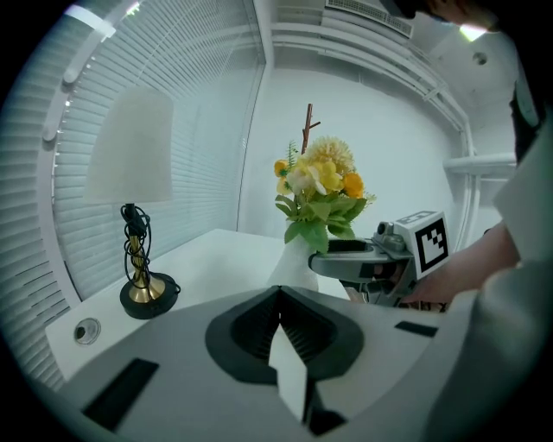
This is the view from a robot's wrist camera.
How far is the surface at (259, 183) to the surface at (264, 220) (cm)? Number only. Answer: 33.2
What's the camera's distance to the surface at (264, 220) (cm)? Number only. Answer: 116.7
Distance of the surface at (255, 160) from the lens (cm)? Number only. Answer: 104.9
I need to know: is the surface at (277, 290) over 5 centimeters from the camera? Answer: yes
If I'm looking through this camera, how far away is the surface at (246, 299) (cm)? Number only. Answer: 8.1
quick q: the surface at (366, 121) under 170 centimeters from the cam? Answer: yes
